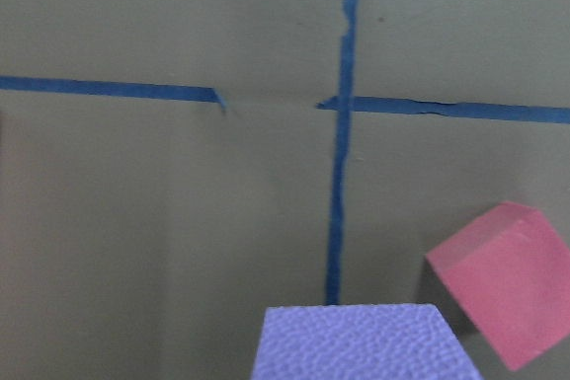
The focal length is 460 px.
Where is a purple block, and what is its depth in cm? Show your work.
Location: (332, 350)
Endpoints: (258, 349), (462, 349)
Span in the image = 462 - 258 = 204 px
Real span ≈ 5.7 cm
Distance from the camera = focal length * real span / span in the image = 460 * 5.7 / 204 = 12.9 cm
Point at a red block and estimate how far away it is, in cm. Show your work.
Location: (508, 267)
Endpoints: (474, 221), (562, 339)
Span in the image = sqrt((562 - 474)^2 + (339 - 221)^2) = 147 px
Real span ≈ 7.9 cm
Distance from the camera = focal length * real span / span in the image = 460 * 7.9 / 147 = 24.7 cm
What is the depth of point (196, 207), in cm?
31.6
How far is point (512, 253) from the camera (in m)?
0.236
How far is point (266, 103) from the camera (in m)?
0.312
